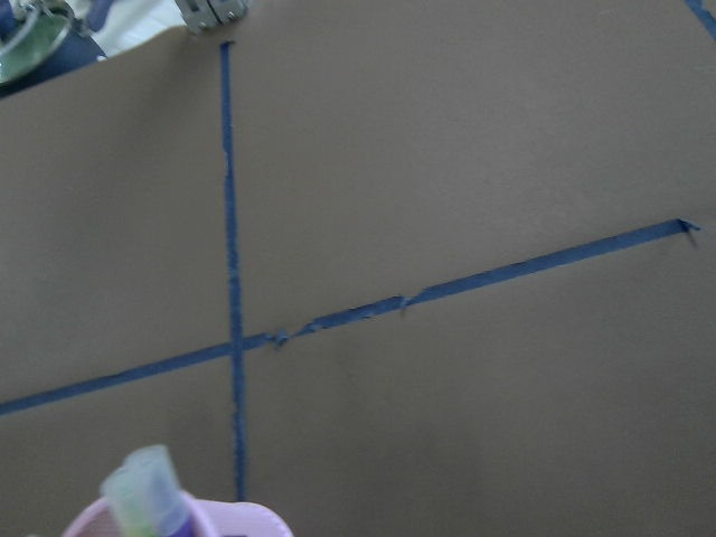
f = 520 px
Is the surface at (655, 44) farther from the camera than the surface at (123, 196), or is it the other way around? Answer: surface at (123, 196)
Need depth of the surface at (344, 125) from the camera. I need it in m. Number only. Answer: 0.447
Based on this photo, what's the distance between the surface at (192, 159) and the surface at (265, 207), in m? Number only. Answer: 0.105
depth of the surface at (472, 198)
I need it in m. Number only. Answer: 0.378
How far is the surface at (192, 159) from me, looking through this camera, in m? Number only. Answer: 0.480
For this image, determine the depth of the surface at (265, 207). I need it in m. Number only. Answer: 0.429
